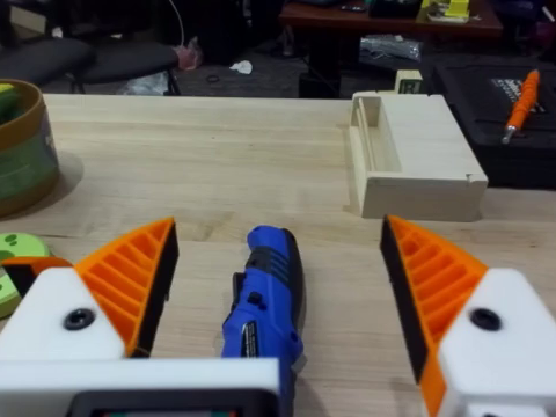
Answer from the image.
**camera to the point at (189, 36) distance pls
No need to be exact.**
3.00 m

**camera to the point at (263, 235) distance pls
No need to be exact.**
0.36 m

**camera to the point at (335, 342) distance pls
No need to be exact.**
0.32 m

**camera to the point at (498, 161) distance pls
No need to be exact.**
0.44 m

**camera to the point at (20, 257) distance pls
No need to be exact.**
0.27 m

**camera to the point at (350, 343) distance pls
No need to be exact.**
0.32 m

